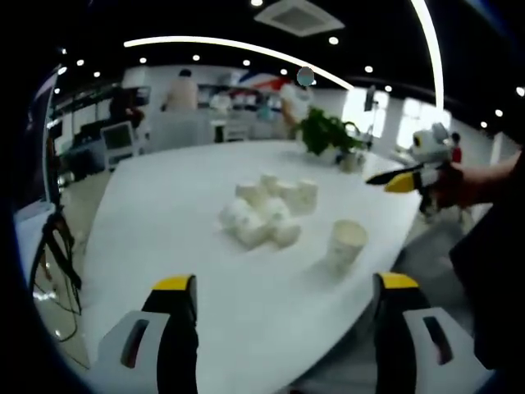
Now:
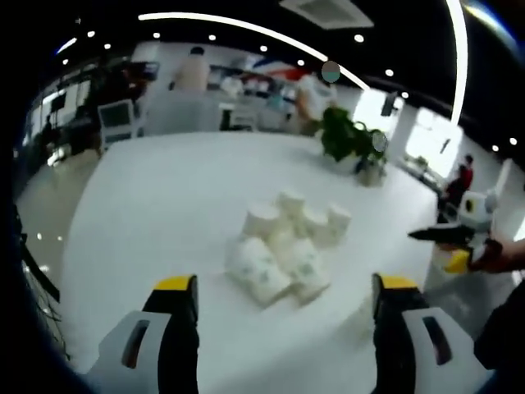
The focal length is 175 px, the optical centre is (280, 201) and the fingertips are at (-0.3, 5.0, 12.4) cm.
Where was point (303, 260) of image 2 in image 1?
[277, 211]
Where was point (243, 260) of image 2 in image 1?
[230, 212]
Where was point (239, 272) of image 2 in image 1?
[229, 222]
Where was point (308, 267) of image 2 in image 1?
[281, 215]
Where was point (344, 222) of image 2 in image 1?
[313, 190]
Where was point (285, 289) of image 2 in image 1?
[262, 229]
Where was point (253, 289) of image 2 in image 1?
[238, 233]
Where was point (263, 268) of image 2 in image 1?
[245, 215]
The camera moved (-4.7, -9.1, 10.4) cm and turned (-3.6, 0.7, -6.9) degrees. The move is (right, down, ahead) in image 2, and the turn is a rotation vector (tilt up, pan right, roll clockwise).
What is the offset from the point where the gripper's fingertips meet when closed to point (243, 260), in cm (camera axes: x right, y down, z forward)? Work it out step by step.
In image 1: (230, 212)
Lens distortion: small
Without the rotation = (230, 212) rotated by (3.6, -0.7, 6.9) degrees = (227, 195)
Disparity in y = 195 - 260 = -65 px
Pixels from centre = 195 - 201 = -6 px
Depth = (focal length × move down - pixels from centre × move ahead) / disparity = (175 × (-9.1) - (-6) × 10.4) / (-65) = (-1592.5 - (-62.4)) / (-65) = -1530.1 / (-65) = 23.5 cm
Right of the camera ≈ -5.3 cm
Down from the camera ≈ 8.3 cm
From the fingertips = (right, down, depth) - fingertips = (-5.3, 8.3, 23.5) - (-0.3, 5.0, 12.4) = (-5.0, 3.3, 11.1) cm
Would closing now pinch that exact spot? no
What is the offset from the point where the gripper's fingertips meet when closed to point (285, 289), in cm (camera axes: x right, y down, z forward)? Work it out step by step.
In image 1: (262, 229)
Lens distortion: too large to triangulate
Depth by eye ≈ 21.5 cm
Right of the camera ≈ 0.6 cm
Down from the camera ≈ 11.8 cm
From the fingertips = (right, down, depth) - fingertips = (0.6, 11.8, 21.5) - (-0.3, 5.0, 12.4) = (0.9, 6.8, 9.1) cm
Would closing now pinch that exact spot? no
